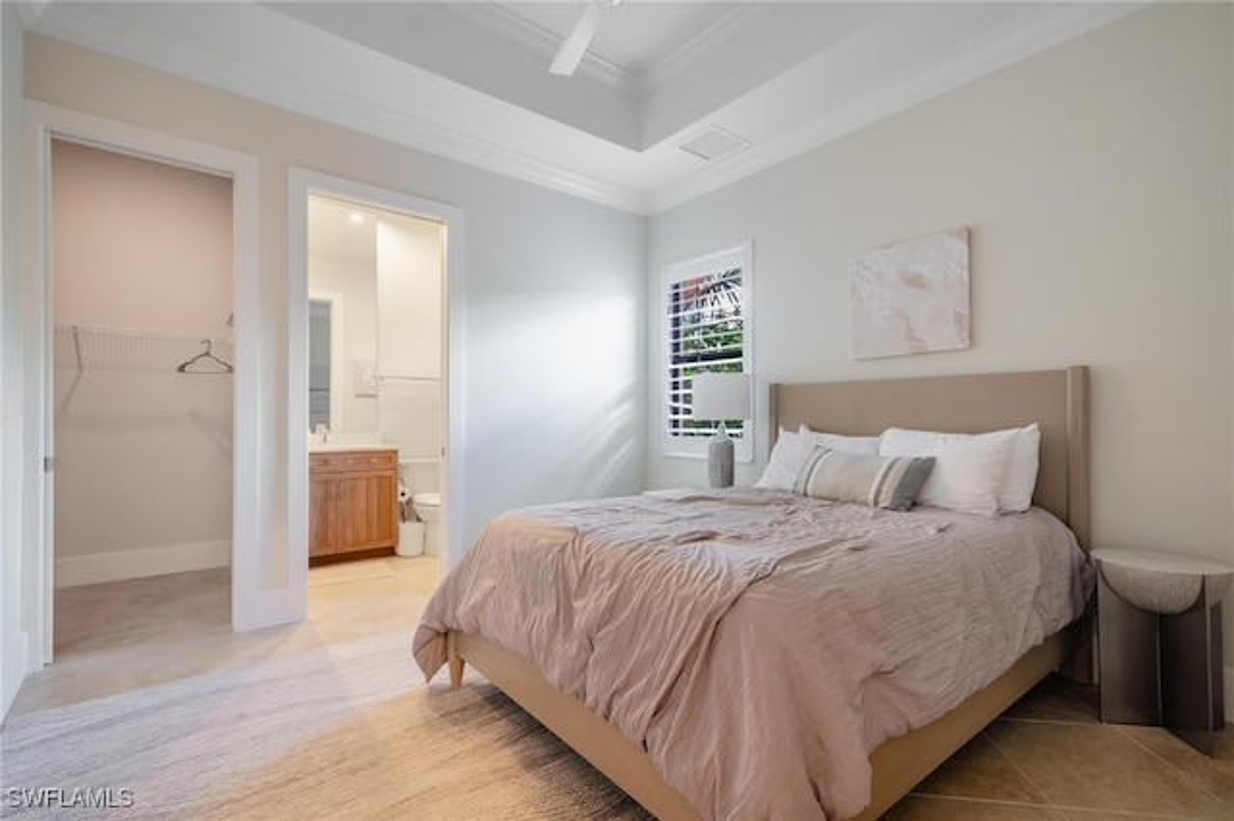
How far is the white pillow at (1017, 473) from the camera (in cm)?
242.8
